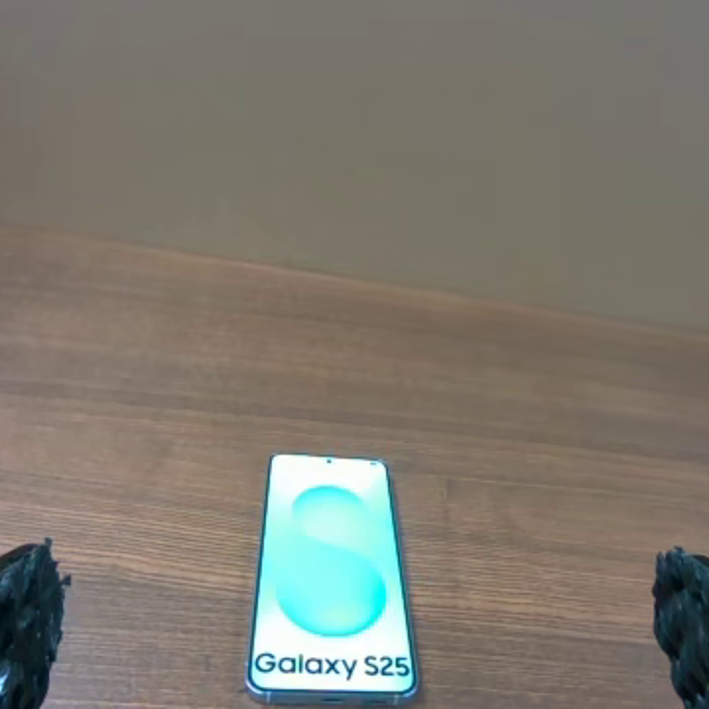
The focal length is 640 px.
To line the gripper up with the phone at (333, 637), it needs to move 0.016 m left.
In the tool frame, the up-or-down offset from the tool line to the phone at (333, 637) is 0.156 m down.
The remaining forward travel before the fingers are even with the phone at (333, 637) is 0.121 m.
